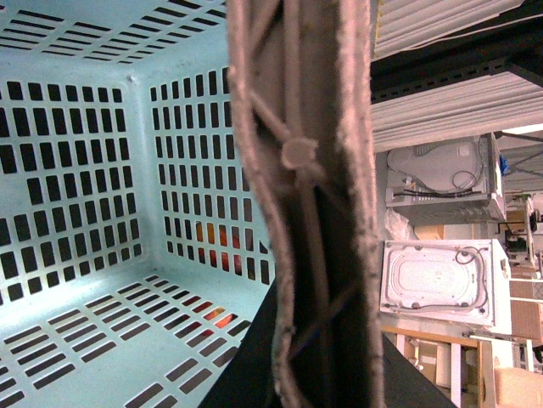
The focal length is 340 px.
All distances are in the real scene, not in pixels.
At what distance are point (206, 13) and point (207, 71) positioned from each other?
0.200 feet

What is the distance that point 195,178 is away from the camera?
0.30 m

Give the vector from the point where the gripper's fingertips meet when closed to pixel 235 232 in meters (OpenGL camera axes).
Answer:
(-0.039, 0.000, -0.190)

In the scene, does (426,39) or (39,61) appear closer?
(39,61)

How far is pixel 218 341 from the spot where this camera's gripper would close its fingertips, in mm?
185

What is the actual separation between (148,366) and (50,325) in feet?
0.32

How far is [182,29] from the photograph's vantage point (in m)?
0.23

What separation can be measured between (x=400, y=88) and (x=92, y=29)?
2.367ft

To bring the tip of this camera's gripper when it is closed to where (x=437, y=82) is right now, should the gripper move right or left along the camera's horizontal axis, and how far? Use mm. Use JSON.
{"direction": "right", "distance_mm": 352}

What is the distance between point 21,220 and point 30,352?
98mm

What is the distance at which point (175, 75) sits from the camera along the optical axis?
0.933 ft

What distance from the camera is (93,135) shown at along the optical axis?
292mm

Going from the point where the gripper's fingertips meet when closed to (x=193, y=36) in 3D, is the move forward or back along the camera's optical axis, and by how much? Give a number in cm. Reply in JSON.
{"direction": "forward", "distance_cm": 13.7}

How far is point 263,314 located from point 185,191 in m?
0.25

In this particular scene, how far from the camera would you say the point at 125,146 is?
315mm

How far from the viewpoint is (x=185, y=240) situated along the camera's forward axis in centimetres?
32.8

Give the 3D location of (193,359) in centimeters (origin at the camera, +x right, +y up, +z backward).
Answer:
(-5.6, -11.0, -24.3)

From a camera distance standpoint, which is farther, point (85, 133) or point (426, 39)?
point (426, 39)

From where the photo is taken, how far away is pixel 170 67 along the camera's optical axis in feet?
0.92

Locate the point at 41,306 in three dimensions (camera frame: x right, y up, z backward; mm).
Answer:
(-188, -80, -274)

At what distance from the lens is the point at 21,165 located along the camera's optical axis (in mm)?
254

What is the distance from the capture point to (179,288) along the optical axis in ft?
1.07

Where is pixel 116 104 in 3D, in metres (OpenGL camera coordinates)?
(-0.138, 0.093, -0.302)

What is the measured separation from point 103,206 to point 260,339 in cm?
27.9

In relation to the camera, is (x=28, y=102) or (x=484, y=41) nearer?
(x=28, y=102)
